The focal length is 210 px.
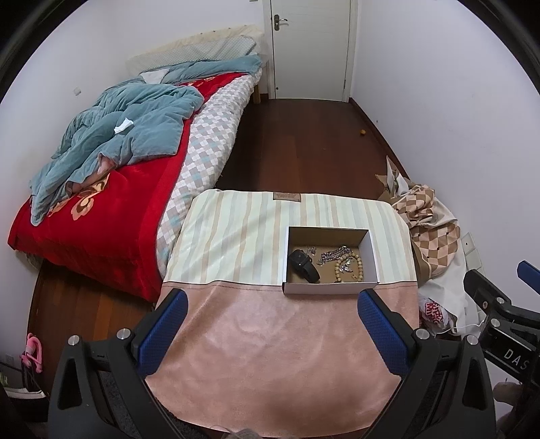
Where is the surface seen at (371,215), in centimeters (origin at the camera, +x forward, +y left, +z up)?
(50.1, -26.1, 3.5)

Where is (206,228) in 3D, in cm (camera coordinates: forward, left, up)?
(49.6, 16.2, 0.1)

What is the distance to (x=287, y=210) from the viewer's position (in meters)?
0.52

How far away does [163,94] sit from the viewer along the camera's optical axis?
777 millimetres

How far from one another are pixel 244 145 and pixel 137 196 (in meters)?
1.11

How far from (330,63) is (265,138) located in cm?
124.3

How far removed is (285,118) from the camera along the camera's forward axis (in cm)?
171.4

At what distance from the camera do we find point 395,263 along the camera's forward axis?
16.71 inches

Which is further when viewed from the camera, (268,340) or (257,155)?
(257,155)

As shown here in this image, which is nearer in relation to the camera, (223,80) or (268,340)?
(268,340)

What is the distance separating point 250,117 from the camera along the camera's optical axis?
5.730 ft

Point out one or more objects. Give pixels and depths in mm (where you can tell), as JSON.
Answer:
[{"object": "black watch", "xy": [304, 265], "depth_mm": 388}, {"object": "white door", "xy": [311, 47]}, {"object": "cloth-covered counter", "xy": [277, 355], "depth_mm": 334}, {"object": "open box", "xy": [330, 287], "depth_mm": 357}, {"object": "bed", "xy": [111, 216], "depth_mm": 463}, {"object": "shiny metal chain", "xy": [334, 254]}]

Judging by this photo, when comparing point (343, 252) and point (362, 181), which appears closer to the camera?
point (343, 252)

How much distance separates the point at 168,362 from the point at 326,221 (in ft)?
1.59

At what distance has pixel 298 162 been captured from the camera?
1.33m

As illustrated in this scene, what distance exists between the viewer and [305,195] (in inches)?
21.67

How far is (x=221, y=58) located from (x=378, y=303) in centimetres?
225.6

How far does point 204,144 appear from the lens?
2.260ft
